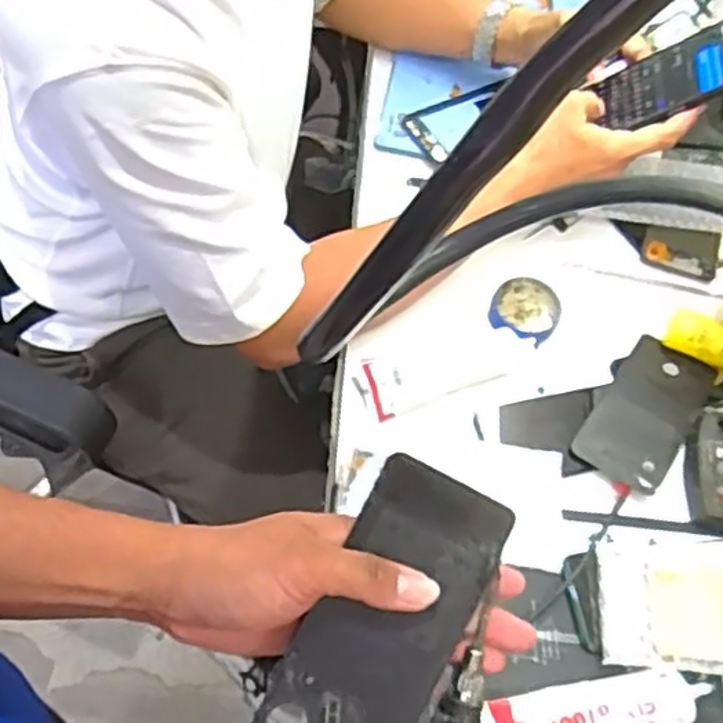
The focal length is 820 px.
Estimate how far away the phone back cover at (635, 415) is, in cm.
69.8
